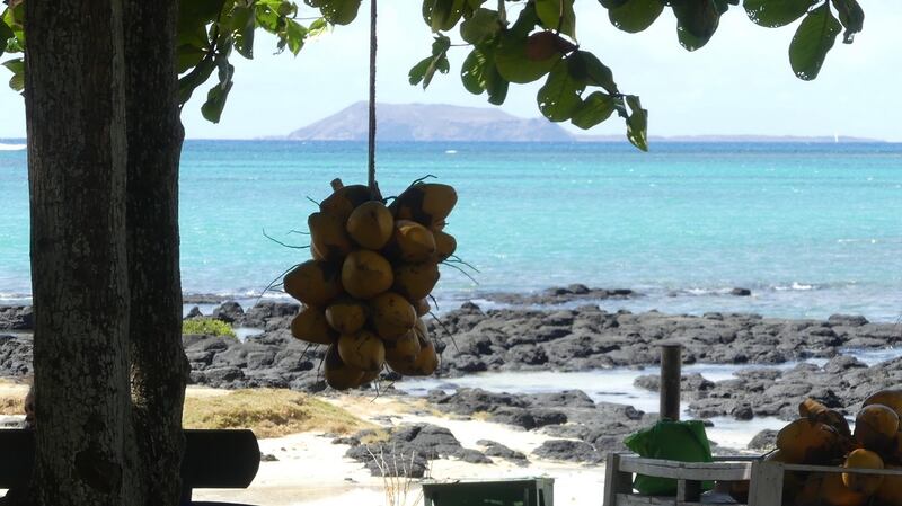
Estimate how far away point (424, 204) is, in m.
7.605
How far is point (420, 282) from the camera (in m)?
7.472
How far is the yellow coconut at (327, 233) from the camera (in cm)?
750.1
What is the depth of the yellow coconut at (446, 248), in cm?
765.4
